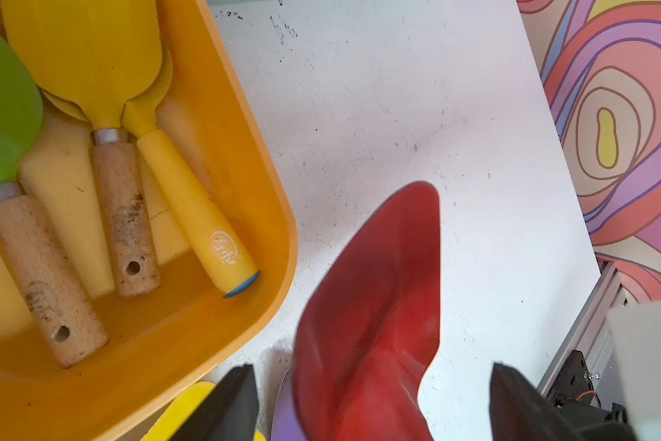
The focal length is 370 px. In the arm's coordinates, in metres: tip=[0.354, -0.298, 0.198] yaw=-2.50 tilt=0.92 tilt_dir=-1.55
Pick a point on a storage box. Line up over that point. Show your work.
Storage box: at (242, 329)
Going straight down, the gripper lands at: (220, 329)
Gap right in the picture ≈ 0.009 m
Gap up in the picture ≈ 0.000 m
Picture right, in the arm's axes = (cos(yaw), sin(yaw)) = (cos(-2.50), sin(-2.50)) = (-0.801, -0.598)
Picture up, in the arm's axes = (-sin(yaw), cos(yaw)) = (0.598, -0.801)
Move = gap right × picture right + gap up × picture up = 0.009 × (-0.801, -0.598) + 0.000 × (0.598, -0.801) = (-0.007, -0.005) m
Target = tip + move = (0.354, -0.298) + (-0.007, -0.005) = (0.347, -0.303) m
Distance to move = √((-0.007)² + (-0.005)²) = 0.009 m
Lined up before the move (within 0.02 m)? 0.009 < 0.02, so yes
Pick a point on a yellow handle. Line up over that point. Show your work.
Yellow handle: at (186, 198)
Going straight down, the gripper lands at: (220, 329)
Gap right in the picture ≈ -0.022 m
Gap up in the picture ≈ 0.066 m
Picture right, in the arm's axes = (cos(yaw), sin(yaw)) = (cos(-2.50), sin(-2.50)) = (-0.801, -0.598)
Picture up, in the arm's axes = (-sin(yaw), cos(yaw)) = (0.598, -0.801)
Move = gap right × picture right + gap up × picture up = -0.022 × (-0.801, -0.598) + 0.066 × (0.598, -0.801) = (0.057, -0.040) m
Target = tip + move = (0.354, -0.298) + (0.057, -0.040) = (0.411, -0.338) m
Distance to move = √(0.057² + (-0.040)²) = 0.070 m
Lined up before the move (within 0.02 m)? 0.070 ≥ 0.02, so no
